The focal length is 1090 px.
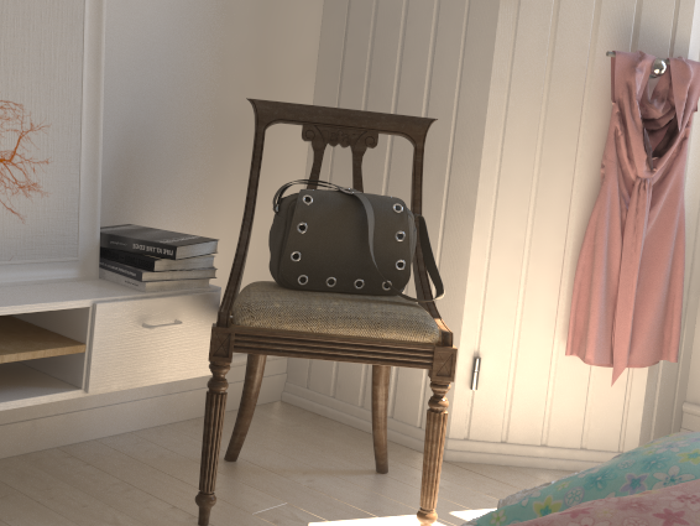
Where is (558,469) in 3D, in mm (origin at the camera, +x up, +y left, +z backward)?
(-544, -552, -2957)

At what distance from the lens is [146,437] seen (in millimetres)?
2849

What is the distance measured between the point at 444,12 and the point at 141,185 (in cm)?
92

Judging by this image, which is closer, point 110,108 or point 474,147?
point 110,108

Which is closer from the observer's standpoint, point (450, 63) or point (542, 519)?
point (542, 519)

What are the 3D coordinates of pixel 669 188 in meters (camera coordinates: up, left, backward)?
(0.20, -0.84, -2.86)

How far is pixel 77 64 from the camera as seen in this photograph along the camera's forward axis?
2.43m

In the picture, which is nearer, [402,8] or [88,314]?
[88,314]

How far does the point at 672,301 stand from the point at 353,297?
0.98 m

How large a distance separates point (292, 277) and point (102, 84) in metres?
0.63

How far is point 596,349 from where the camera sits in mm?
2828

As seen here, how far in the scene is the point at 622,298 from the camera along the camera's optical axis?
285cm

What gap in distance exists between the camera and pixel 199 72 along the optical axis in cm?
284

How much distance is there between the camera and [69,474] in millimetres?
2540

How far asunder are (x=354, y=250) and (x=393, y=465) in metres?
0.69

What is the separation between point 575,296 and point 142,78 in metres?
1.24

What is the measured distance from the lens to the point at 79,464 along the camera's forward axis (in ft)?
8.56

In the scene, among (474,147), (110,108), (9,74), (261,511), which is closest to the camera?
(9,74)

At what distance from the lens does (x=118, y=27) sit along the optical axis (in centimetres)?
261

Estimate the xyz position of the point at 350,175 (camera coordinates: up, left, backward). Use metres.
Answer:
(0.25, 0.00, -3.11)

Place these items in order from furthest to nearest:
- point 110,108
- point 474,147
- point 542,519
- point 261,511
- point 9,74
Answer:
point 474,147 → point 110,108 → point 261,511 → point 9,74 → point 542,519

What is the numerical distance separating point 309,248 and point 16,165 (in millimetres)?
655

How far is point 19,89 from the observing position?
232 cm
